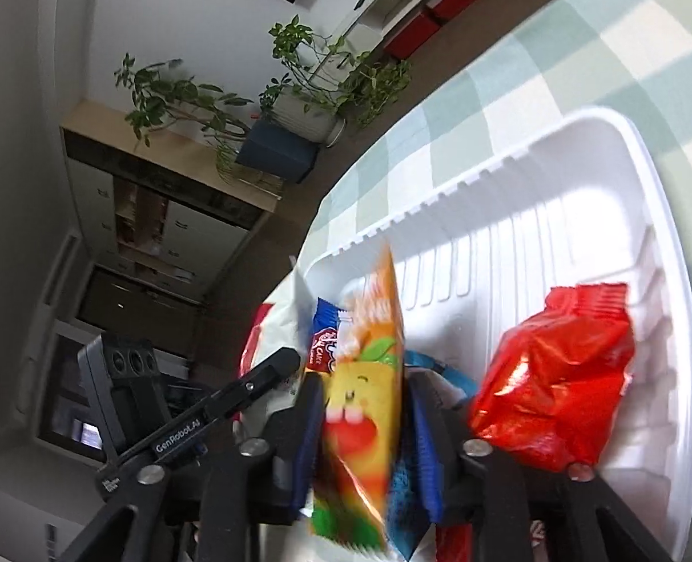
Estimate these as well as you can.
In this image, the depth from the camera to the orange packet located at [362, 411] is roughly 9.3 centimetres.
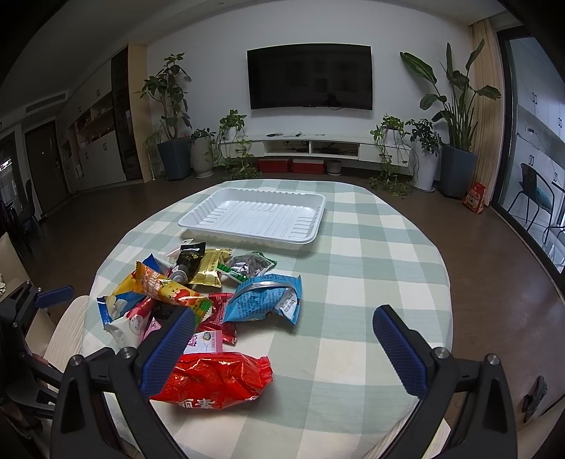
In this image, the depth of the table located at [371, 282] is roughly 28.0 centimetres.
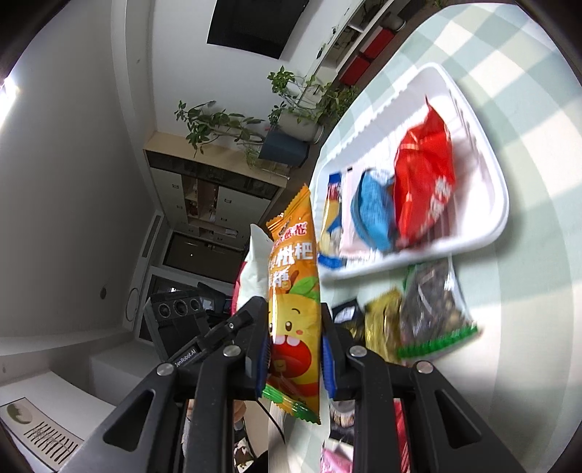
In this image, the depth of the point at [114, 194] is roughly 242.6 centimetres.
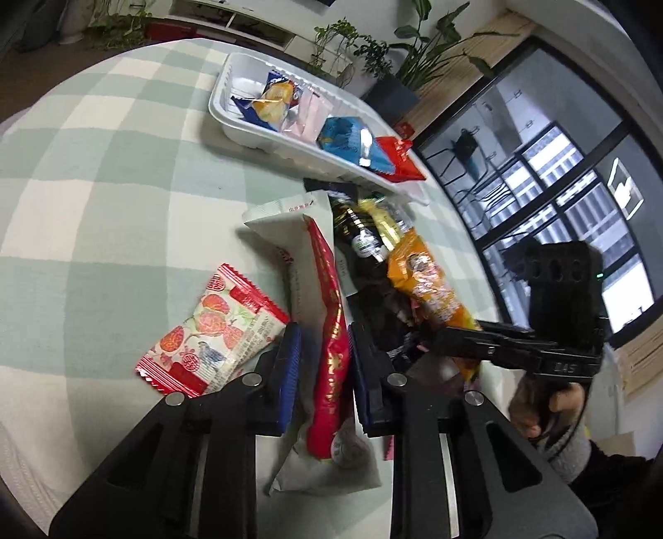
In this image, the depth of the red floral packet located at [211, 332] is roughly 10.6 centimetres.
